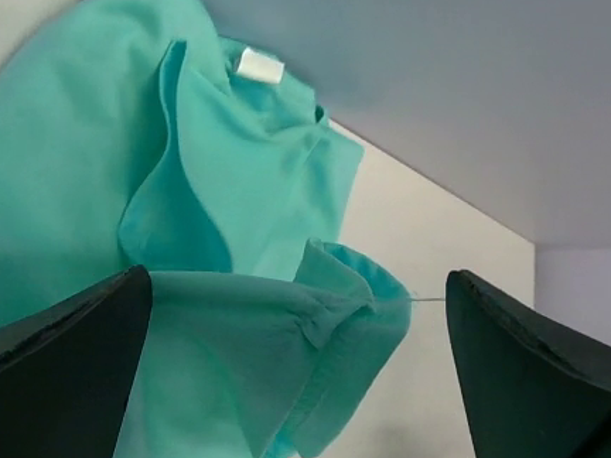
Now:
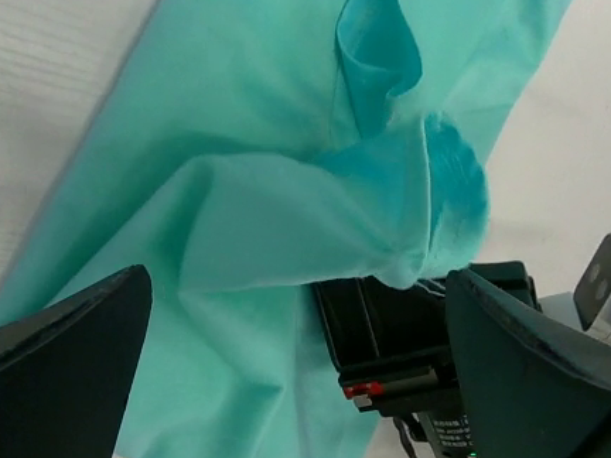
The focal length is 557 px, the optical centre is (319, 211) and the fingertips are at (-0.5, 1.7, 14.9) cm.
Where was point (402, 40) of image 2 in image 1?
[199, 230]
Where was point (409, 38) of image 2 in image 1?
[209, 227]
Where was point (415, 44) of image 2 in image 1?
[216, 231]
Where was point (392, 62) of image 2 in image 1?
[183, 260]
